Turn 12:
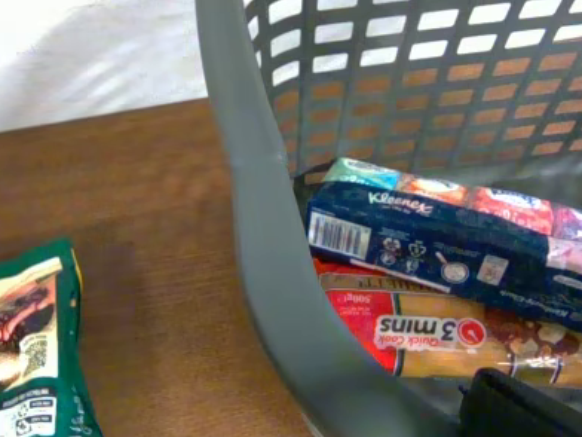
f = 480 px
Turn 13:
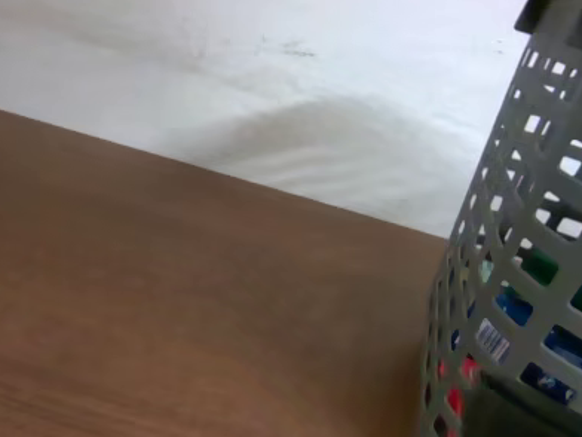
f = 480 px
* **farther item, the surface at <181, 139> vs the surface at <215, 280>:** The surface at <181, 139>.
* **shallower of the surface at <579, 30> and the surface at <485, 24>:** The surface at <579, 30>.
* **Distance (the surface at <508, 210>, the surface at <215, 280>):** 9.7 inches.
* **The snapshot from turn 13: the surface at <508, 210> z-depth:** 10.2 inches.
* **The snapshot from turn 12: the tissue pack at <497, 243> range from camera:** 13.0 inches.
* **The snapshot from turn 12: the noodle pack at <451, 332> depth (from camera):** 13.5 inches.
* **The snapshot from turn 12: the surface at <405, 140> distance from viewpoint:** 16.2 inches.
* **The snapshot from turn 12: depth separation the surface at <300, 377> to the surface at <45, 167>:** 15.0 inches.
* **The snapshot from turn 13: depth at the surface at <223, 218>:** 20.6 inches.
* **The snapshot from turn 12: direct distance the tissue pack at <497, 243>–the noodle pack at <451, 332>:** 2.7 inches.
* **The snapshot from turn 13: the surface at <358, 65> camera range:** 22.4 inches.
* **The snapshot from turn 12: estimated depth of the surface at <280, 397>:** 14.6 inches.
